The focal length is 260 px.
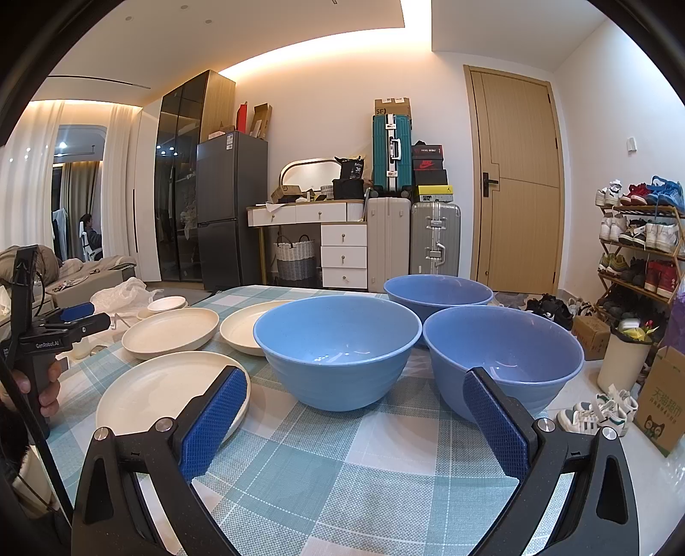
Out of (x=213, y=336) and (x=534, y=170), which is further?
(x=534, y=170)

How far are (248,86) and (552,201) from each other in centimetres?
369.3

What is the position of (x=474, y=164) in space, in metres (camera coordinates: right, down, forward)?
(1.149, -1.253, 2.108)

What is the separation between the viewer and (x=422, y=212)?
1.91 m

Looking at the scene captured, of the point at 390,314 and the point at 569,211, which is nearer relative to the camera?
the point at 390,314

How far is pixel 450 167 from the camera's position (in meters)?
2.16

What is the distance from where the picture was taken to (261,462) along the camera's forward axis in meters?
0.20

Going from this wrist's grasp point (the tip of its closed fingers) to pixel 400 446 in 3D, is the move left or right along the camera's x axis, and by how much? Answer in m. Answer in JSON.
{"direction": "right", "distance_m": 0.043}

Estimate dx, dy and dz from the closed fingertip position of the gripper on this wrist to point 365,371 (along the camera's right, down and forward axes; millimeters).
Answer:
(8, 26, 81)

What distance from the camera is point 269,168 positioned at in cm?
251.9

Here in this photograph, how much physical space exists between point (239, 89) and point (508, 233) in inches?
138.80

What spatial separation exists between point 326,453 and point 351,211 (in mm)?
2024

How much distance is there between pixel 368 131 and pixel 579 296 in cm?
262.8

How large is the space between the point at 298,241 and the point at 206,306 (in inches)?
72.60

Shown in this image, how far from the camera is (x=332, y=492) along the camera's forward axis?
0.562 feet

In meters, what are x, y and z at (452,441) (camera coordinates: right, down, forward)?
(0.098, 0.147, 0.220)

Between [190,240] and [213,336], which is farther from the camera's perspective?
[190,240]

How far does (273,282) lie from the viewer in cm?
257.2

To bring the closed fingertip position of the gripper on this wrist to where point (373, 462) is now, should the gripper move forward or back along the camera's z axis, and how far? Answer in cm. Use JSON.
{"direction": "forward", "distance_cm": 7.4}

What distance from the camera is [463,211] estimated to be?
7.504ft

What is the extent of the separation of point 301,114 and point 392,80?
1025mm

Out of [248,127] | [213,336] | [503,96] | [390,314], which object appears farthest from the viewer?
[248,127]

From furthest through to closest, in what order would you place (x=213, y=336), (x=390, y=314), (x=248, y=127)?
(x=248, y=127) > (x=213, y=336) > (x=390, y=314)

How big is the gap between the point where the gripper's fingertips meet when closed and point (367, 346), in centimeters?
23.8

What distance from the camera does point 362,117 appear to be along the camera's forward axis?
84.58 inches

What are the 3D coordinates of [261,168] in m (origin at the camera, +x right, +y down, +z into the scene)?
(-0.986, -1.330, 2.401)

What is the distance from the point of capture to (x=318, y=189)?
7.617 feet
